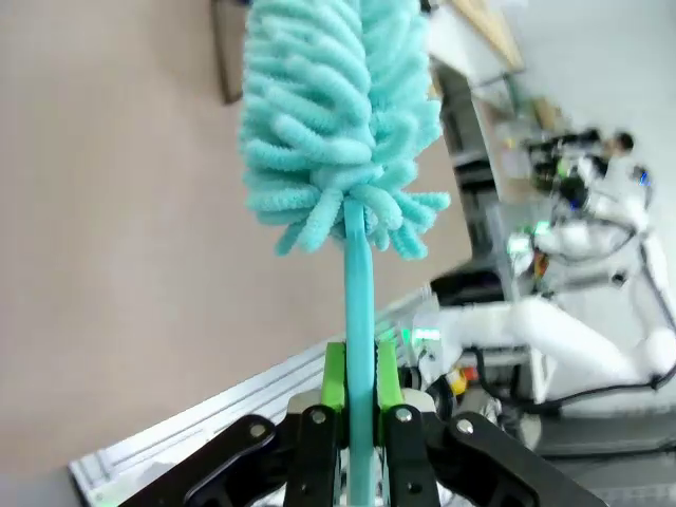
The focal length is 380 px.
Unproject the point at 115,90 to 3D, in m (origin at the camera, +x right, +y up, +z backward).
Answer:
(-0.279, 0.211, -0.388)

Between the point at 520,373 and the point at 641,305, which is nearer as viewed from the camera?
the point at 641,305

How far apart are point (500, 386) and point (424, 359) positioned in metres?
1.901

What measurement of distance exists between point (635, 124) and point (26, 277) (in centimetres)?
383.4

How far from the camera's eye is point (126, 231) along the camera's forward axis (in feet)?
1.284

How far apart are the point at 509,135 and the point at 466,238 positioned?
4.528 feet

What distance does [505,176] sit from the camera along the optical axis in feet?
6.181

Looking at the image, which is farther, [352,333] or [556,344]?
[556,344]

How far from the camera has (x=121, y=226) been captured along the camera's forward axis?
1.272 ft

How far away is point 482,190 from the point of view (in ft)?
10.196

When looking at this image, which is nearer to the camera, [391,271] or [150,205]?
[150,205]

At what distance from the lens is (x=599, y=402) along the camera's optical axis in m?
3.140

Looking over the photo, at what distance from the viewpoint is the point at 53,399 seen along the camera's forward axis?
29.6 cm

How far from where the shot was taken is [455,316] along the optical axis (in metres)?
0.990

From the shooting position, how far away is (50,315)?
312 mm

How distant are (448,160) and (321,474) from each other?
113.0 cm

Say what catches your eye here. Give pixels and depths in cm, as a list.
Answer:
- teal duster [336,117]: 11.9 cm

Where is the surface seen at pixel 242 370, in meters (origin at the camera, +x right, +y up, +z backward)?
(-0.129, -0.148, -0.486)
